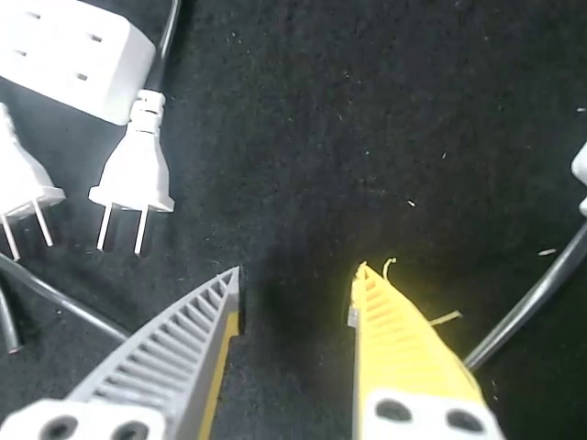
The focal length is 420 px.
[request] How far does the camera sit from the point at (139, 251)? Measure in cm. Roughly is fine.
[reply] 13
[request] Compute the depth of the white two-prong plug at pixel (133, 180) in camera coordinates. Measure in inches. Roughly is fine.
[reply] 5
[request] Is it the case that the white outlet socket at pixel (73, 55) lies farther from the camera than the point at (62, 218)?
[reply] no
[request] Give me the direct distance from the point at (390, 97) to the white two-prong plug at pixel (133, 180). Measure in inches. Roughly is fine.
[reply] 3
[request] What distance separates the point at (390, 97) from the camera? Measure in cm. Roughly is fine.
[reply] 13
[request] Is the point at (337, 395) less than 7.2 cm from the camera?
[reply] no
